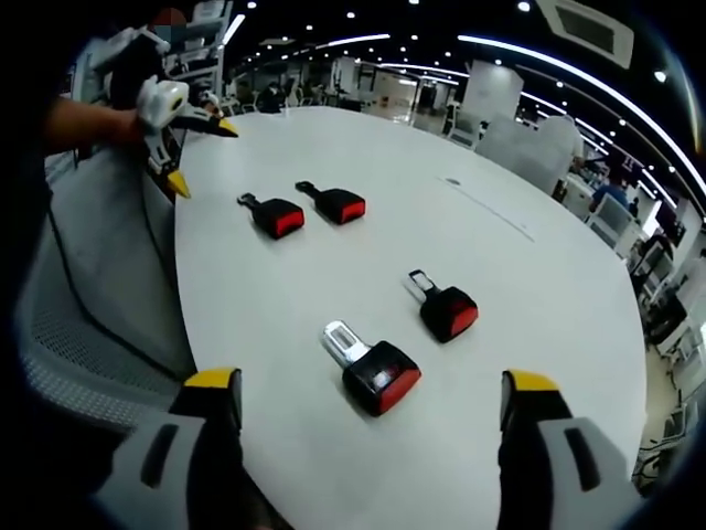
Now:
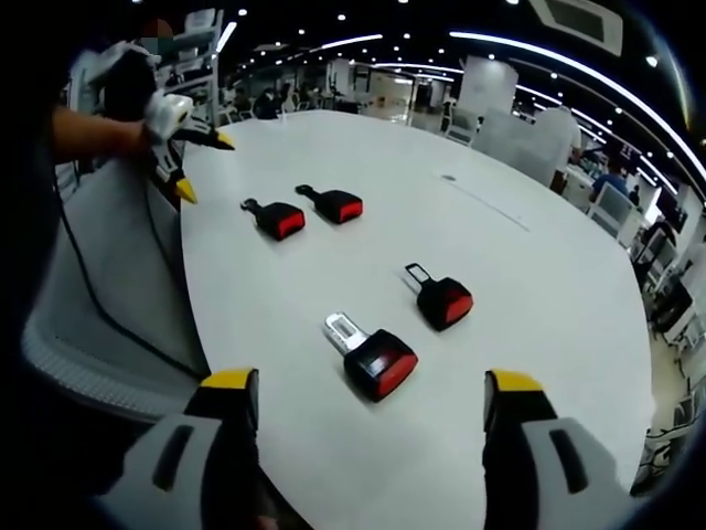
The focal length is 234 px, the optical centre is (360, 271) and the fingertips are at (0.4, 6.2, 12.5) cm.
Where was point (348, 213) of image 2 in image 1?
[350, 213]
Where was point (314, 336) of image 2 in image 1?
[312, 345]
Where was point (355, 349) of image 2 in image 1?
[355, 362]
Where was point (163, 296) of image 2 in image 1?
[153, 295]
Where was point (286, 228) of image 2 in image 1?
[284, 226]
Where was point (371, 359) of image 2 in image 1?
[372, 373]
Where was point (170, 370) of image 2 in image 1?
[158, 377]
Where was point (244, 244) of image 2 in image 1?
[239, 242]
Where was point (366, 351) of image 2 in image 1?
[367, 364]
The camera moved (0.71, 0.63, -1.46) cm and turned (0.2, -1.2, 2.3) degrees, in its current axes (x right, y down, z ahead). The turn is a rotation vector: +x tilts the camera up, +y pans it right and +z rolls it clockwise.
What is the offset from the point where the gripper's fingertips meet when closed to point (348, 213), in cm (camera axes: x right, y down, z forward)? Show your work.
Same point in image 1: (350, 213)
Lens distortion: small
With the camera's turn undone = (350, 213) rotated by (-0.2, 1.2, -2.3) degrees = (353, 214)
Disparity in x = 353 − 348 = 5 px, too small to triangulate
Depth by eye ≈ 33.7 cm
Right of the camera ≈ -1.9 cm
Down from the camera ≈ -8.5 cm
From the fingertips = (right, down, depth) − fingertips = (-1.9, -8.5, 33.7) − (0.4, 6.2, 12.5) = (-2.3, -14.7, 21.2) cm
If I closed now, would that point be between the fingertips? no
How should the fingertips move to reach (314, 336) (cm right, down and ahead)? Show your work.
Same point in image 1: (312, 345)
Lens distortion: too large to triangulate
Depth by eye ≈ 21.2 cm
Right of the camera ≈ -4.3 cm
Down from the camera ≈ 6.1 cm
From the fingertips = (right, down, depth) − fingertips = (-4.3, 6.1, 21.2) − (0.4, 6.2, 12.5) = (-4.7, -0.1, 8.7) cm
If I closed now, would that point be between the fingertips? no
